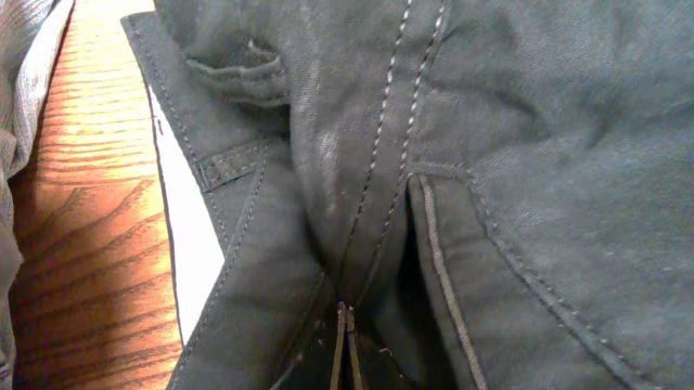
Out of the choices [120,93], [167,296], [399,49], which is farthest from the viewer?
[120,93]

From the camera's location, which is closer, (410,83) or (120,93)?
(410,83)

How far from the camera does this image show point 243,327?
0.107 metres

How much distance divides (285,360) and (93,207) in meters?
0.115

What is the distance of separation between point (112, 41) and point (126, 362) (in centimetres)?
15.2

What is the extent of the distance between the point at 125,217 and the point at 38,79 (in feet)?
0.267

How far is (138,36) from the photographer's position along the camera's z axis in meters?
0.169

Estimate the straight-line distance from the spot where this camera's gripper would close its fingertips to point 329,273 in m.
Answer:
0.025

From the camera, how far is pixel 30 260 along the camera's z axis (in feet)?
0.500

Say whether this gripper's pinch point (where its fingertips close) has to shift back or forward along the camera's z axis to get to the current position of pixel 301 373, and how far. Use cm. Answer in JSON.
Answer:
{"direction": "back", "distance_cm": 3.7}

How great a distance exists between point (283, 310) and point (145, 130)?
0.112 meters

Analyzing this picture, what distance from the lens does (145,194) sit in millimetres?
155

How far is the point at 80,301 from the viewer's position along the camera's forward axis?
0.480 ft

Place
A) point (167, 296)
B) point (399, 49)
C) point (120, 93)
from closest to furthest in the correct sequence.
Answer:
point (399, 49) → point (167, 296) → point (120, 93)

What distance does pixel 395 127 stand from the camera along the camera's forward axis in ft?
0.365

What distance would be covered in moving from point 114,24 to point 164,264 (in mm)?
128

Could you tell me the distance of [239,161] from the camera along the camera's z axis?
15.4 centimetres

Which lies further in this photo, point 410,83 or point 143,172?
point 143,172

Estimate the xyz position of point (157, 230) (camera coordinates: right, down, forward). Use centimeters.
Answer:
(-8.2, 1.5, 15.1)

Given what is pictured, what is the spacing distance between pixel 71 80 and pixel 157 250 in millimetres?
101

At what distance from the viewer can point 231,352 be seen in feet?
0.342

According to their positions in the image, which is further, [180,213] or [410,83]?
[180,213]

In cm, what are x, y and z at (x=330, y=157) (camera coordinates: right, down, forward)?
(-0.6, -1.2, 11.0)

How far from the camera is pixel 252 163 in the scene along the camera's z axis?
152 millimetres

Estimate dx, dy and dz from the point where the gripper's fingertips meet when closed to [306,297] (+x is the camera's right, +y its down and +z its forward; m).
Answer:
(-0.013, -0.001, 0.019)

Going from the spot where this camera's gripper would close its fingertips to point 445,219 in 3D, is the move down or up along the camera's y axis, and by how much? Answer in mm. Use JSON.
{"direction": "up", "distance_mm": 26}

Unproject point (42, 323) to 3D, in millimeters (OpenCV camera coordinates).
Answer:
(-128, 53, 145)
